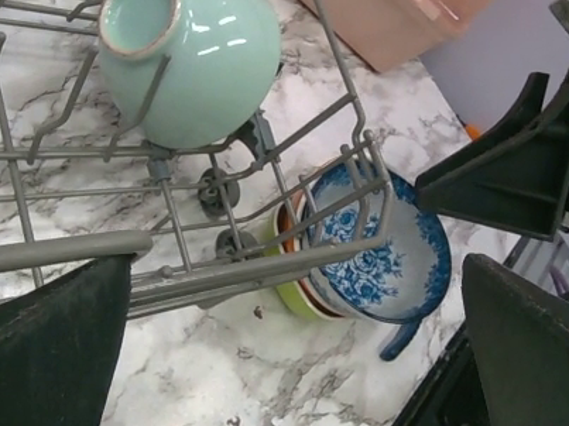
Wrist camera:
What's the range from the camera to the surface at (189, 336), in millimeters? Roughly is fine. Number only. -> 373
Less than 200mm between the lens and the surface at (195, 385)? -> no
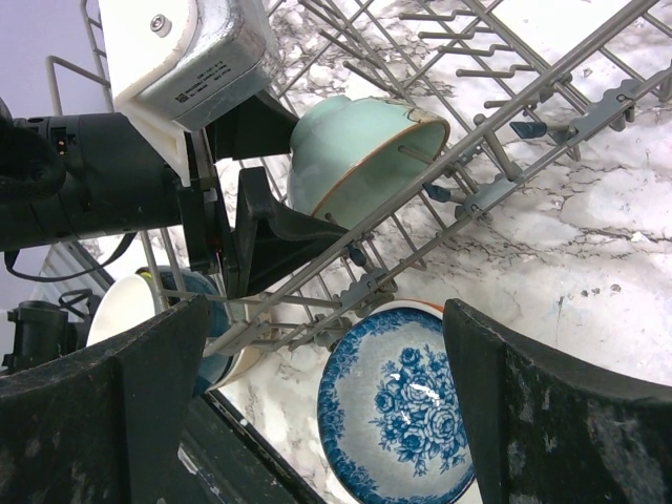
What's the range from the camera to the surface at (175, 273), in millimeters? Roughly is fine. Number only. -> 318
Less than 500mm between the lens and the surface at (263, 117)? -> yes
